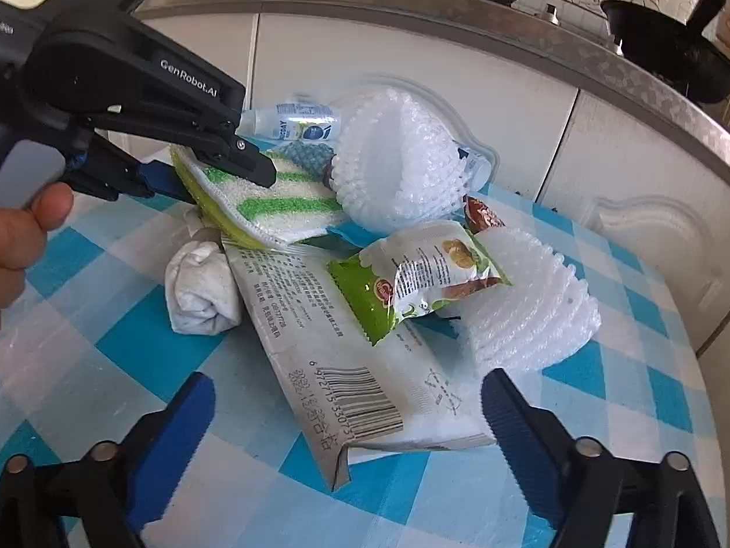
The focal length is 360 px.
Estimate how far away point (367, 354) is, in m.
0.147
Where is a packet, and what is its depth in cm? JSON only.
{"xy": [434, 264], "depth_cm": 15.5}
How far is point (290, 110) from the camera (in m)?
0.350
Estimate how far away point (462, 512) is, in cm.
12.4
